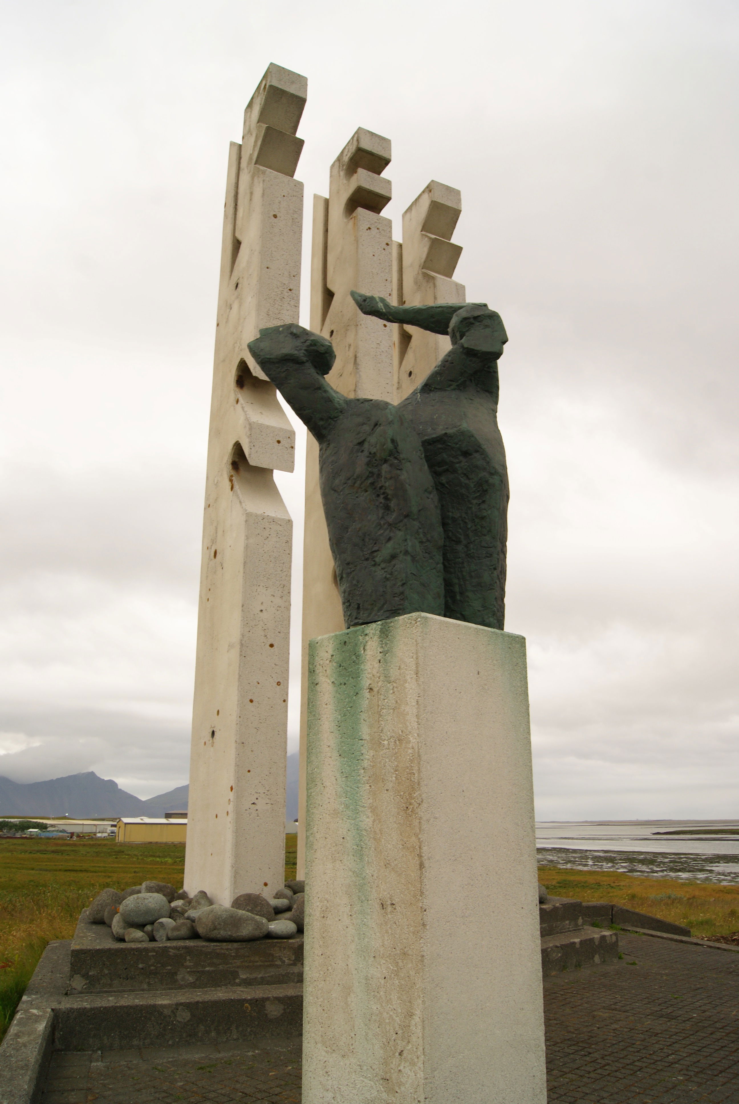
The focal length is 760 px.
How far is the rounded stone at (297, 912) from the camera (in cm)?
528.1
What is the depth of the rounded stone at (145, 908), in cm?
497.7
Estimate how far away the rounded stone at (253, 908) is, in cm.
541.0
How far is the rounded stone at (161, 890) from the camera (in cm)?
597.3
